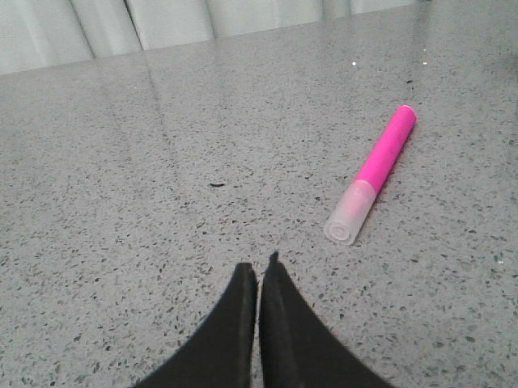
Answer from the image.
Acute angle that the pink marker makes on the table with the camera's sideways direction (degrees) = 57
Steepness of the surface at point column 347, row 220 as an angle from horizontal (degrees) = 12
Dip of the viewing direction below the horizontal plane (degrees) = 35
